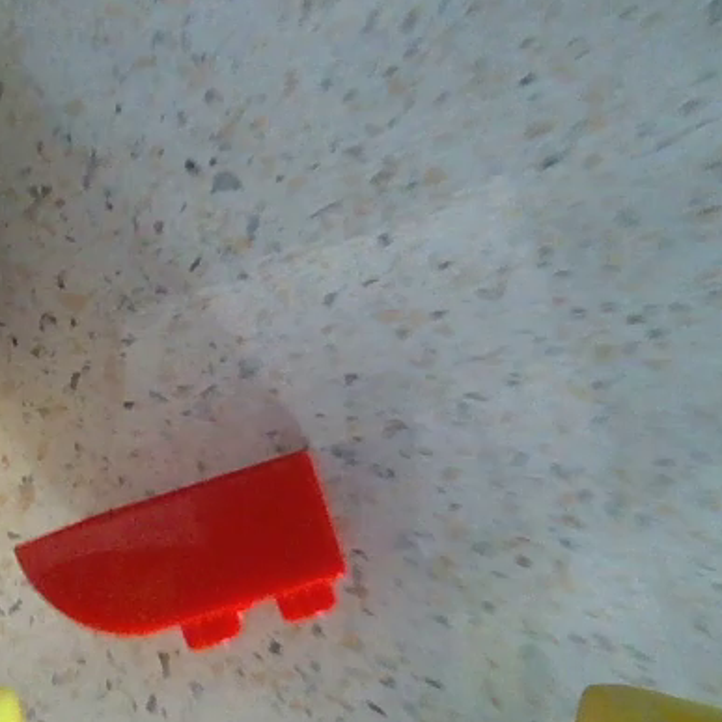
<question>Which half of the frame is the worse place to drop a tool that must not touch the curved red lego seen at column 181, row 551, left or right?</question>
<answer>Left</answer>
<question>Would cropping away the left half of this picture keep the curved red lego seen at column 181, row 551 in view?</question>
<answer>No</answer>
